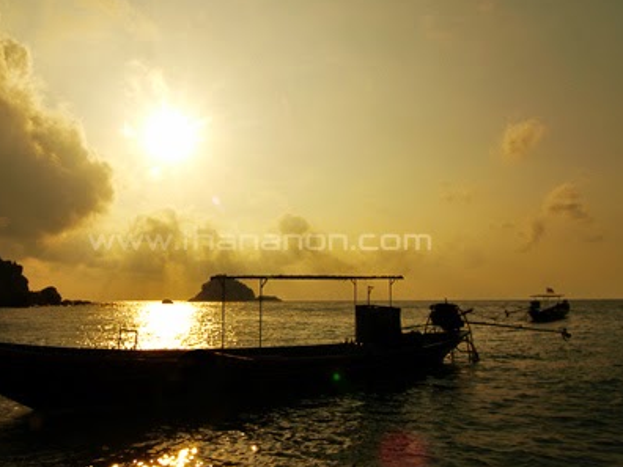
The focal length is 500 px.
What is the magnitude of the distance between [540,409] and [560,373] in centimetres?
1225

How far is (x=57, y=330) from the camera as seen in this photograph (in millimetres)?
74943

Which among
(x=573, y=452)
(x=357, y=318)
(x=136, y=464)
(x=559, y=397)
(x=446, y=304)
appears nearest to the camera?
(x=136, y=464)

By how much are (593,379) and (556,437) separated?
15.1m

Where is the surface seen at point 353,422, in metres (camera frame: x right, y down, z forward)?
(1.35, 6.50, 17.25)

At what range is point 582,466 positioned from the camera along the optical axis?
12.9m

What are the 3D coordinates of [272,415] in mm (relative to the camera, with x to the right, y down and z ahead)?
(-1458, 6652, 17948)

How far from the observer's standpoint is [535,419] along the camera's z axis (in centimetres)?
1850

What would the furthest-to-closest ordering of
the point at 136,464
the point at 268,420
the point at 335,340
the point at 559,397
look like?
1. the point at 335,340
2. the point at 559,397
3. the point at 268,420
4. the point at 136,464

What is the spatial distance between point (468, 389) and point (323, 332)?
50614mm

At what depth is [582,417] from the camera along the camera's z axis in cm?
1886

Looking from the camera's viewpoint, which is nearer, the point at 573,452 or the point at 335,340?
the point at 573,452

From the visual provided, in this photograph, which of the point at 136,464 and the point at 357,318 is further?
the point at 357,318

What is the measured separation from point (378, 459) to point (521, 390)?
1472 centimetres

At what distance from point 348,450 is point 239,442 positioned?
3.11 m

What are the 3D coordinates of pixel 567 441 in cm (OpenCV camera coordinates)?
(735, 609, 1538)

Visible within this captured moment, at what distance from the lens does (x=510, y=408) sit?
20598 millimetres

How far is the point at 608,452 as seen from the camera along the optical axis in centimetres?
1431

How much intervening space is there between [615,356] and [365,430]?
3308 cm

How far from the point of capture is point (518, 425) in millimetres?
17467

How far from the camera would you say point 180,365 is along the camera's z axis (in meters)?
17.4

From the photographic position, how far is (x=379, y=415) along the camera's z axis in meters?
18.4

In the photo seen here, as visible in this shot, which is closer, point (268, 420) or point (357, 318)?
point (268, 420)
